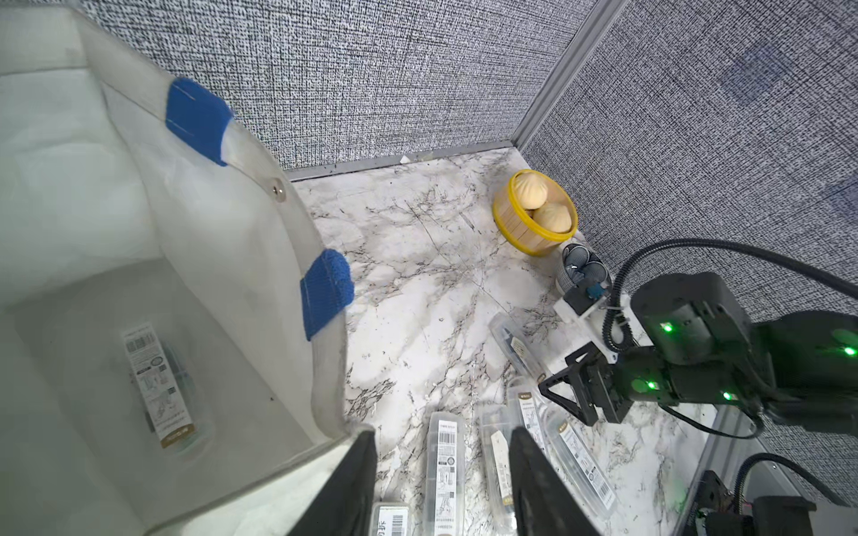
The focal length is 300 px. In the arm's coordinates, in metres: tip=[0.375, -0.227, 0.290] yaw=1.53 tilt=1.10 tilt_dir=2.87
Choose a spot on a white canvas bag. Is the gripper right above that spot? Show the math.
White canvas bag: pixel (208, 222)
Spot straight below the gripper: (330, 471)
Gap right in the picture: about -0.138 m
Gap up in the picture: about 0.154 m
Picture right, in the arm's axes = (cos(yaw), sin(yaw)) = (cos(1.53), sin(1.53)) = (0.041, 0.999)
Picture up, in the arm's axes = (-sin(yaw), cos(yaw)) = (-0.999, 0.041)
Move = gap right * picture right + gap up * picture up = -0.138 * (0.041, 0.999) + 0.154 * (-0.999, 0.041) = (-0.160, -0.132) m
Goal = tip + move = (0.375, -0.227) + (-0.160, -0.132) = (0.215, -0.359) m
Distance to move = sqrt((-0.160)^2 + (-0.132)^2) = 0.207 m
Lined up (within 0.02 m)? 0.207 >= 0.02, so no
